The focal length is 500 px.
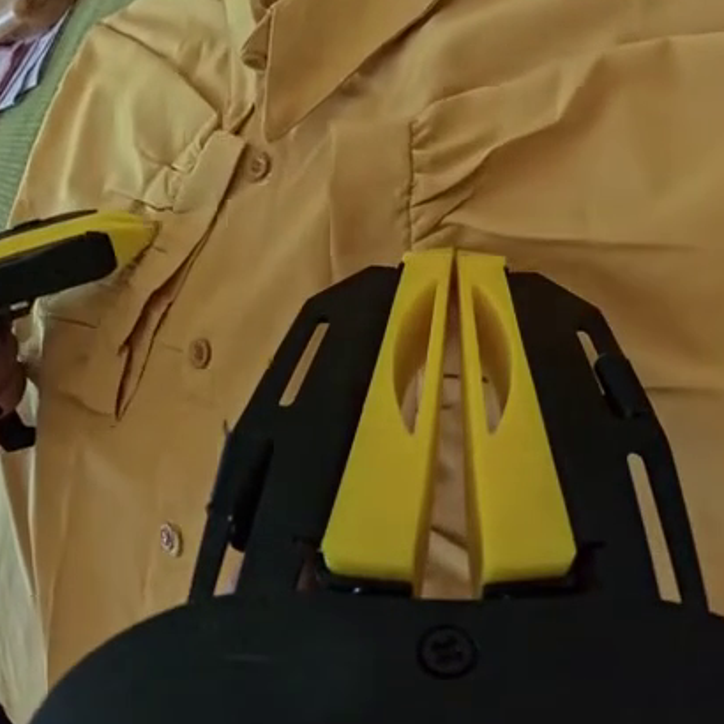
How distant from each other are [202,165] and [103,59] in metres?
0.217

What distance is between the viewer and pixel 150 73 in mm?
317

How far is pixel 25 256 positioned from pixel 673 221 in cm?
32.2

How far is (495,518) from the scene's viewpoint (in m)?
0.067

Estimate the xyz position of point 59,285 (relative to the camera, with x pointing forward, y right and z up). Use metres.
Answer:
(0.267, -0.180, 0.037)

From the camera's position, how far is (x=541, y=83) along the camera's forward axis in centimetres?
16.9

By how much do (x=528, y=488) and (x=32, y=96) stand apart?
641 mm

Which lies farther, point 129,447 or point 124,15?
point 124,15

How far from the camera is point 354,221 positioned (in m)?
0.206

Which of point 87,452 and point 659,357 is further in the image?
point 87,452

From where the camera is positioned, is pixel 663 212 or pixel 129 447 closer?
pixel 663 212

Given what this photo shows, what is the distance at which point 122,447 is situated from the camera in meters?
0.286

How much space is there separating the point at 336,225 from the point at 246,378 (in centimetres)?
8.6

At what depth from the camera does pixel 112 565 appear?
0.962 feet

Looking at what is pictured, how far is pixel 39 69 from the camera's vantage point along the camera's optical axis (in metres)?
0.454

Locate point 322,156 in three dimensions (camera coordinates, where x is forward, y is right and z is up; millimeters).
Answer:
(231, -22, 100)

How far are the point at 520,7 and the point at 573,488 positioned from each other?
207 mm

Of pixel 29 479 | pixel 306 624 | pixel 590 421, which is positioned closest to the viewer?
pixel 306 624

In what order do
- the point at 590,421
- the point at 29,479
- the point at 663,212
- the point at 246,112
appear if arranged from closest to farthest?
the point at 590,421, the point at 663,212, the point at 246,112, the point at 29,479

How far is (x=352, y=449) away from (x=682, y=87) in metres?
0.185

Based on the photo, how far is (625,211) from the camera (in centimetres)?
15.9

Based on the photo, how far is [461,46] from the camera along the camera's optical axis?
18.9 centimetres

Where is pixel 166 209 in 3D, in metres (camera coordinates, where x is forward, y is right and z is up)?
(0.284, -0.121, 0.088)
